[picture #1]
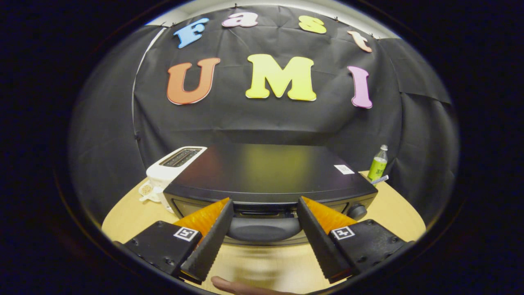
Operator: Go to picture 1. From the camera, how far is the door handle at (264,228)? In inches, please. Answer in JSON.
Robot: {"value_in": 4.8}
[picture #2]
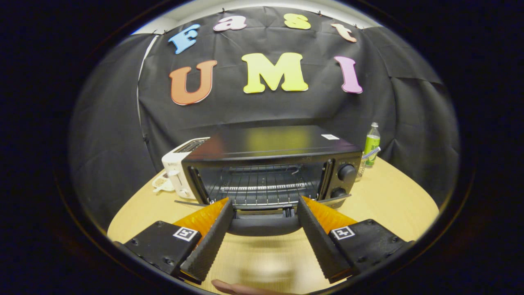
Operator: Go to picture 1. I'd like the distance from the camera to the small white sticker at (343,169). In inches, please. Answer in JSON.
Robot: {"value_in": 8.5}
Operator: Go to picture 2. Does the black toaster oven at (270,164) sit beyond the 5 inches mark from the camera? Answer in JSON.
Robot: {"value": true}
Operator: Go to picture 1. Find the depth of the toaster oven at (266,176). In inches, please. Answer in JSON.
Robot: {"value_in": 7.8}
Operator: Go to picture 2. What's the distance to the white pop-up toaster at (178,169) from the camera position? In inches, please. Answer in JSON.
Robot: {"value_in": 11.6}
